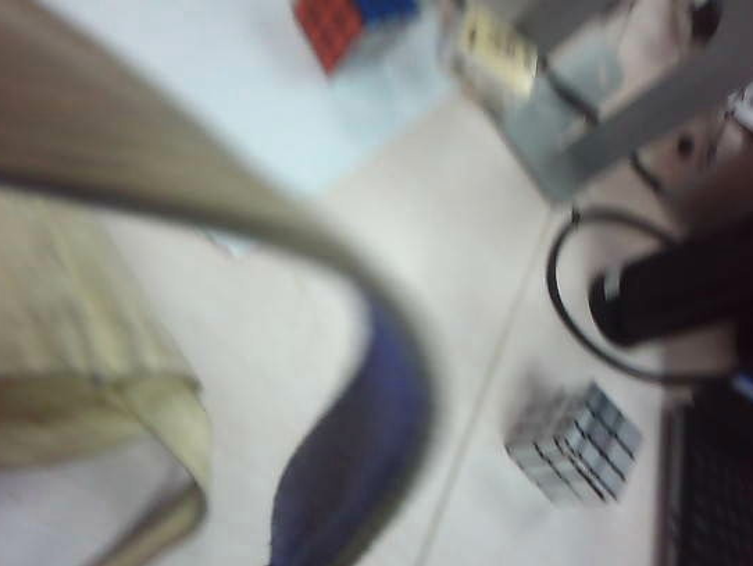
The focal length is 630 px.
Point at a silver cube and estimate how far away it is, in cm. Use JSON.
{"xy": [575, 445], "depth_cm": 42.7}
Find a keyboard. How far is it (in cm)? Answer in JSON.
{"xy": [728, 544], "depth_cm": 53.4}
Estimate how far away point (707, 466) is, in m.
0.55
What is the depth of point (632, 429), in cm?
45.6
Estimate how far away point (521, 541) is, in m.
0.46
